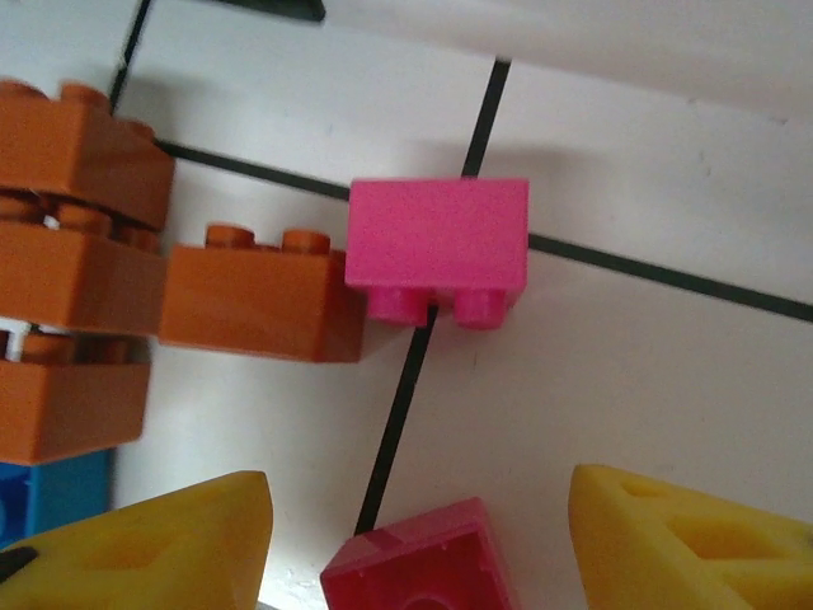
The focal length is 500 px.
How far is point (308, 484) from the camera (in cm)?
11.7
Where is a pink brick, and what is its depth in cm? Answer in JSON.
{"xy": [419, 572], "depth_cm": 9.1}
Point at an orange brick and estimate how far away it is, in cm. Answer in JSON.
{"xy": [261, 299], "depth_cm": 9.0}
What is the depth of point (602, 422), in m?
0.11
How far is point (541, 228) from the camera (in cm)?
11.5
